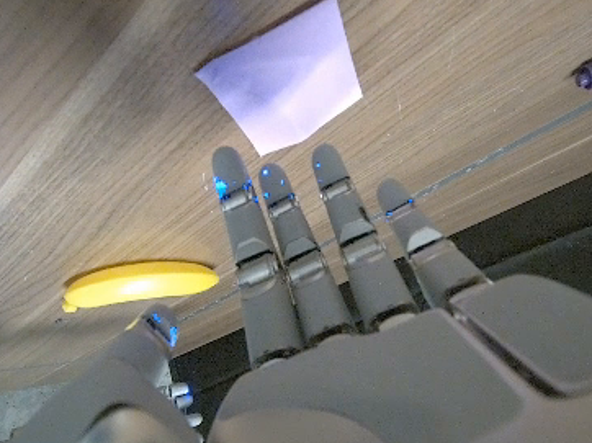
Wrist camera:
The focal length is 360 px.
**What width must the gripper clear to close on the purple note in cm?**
About 7.4 cm.

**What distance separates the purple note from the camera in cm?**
About 20.3 cm.

